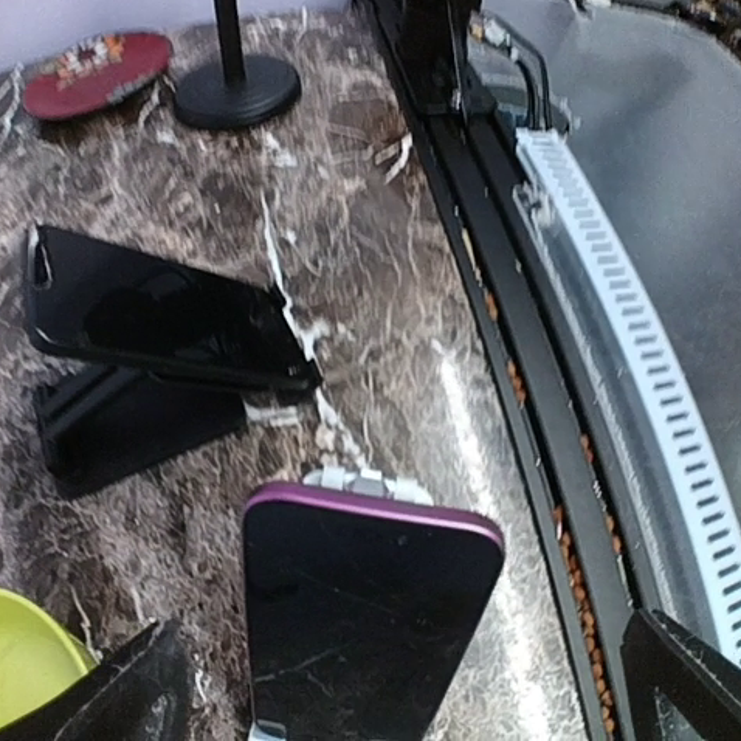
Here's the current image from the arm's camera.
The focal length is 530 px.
If you swept your eyes down from the top edge of the picture, which of the black phone at pixel (x=163, y=315) or the purple-cased phone at pixel (x=366, y=617) would you come to first?
[A] the purple-cased phone [B] the black phone
B
If I'm facing the camera, should I look to my right or left of the black phone at pixel (x=163, y=315) to find the purple-cased phone at pixel (x=366, y=617)?
[A] right [B] left
B
